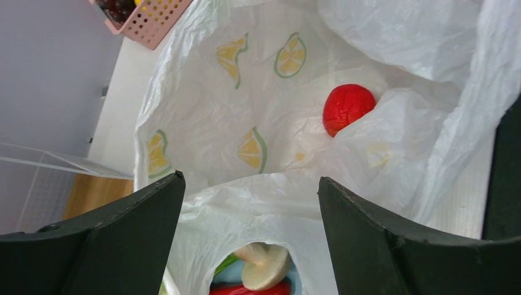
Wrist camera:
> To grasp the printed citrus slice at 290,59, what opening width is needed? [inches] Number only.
2.4
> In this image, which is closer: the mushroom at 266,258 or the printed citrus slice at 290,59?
mushroom
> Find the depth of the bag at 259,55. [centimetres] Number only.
33.4
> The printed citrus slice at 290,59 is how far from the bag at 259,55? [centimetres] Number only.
7.1
